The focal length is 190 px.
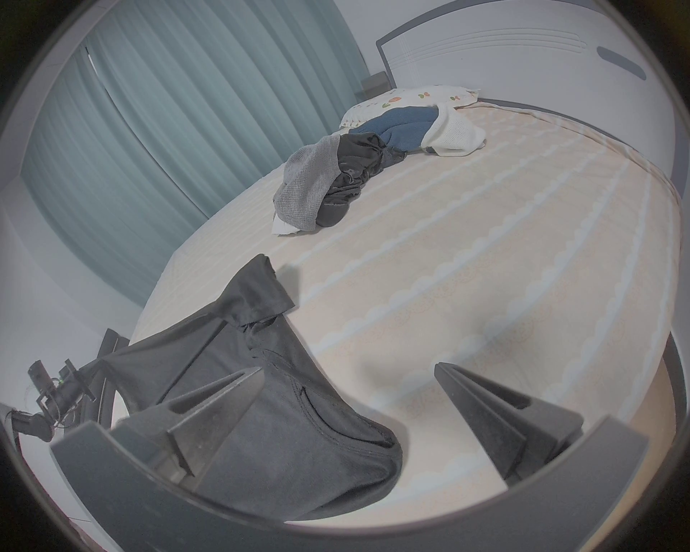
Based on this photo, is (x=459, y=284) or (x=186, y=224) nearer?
(x=459, y=284)

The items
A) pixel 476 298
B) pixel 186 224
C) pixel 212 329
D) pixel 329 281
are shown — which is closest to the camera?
pixel 476 298

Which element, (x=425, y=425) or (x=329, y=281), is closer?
(x=425, y=425)

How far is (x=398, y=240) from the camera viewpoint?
237mm

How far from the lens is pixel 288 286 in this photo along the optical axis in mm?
273

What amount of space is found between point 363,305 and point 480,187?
0.254 meters

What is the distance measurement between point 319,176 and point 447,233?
0.765ft

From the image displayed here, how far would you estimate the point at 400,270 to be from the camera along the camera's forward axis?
8.22 inches

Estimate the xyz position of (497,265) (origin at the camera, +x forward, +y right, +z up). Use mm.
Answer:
(158, 159, 11)

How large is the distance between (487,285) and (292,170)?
0.371 m

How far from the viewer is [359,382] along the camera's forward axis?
154mm

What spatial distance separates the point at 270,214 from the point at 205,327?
34.4 cm

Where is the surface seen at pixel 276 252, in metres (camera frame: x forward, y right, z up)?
(0.345, -0.130, 0.045)

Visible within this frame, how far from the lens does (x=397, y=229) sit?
0.250 metres

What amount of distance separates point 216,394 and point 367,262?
0.206 metres

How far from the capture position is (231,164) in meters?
1.127

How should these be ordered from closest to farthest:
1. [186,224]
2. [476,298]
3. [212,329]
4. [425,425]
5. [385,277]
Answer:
[425,425] < [476,298] < [385,277] < [212,329] < [186,224]

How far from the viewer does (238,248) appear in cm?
44.8

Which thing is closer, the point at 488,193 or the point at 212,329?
the point at 488,193

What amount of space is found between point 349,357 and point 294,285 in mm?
140

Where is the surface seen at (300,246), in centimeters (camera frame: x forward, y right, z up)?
(32.2, -7.7, 5.2)

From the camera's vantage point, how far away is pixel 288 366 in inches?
7.10

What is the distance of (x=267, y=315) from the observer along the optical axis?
0.227 m
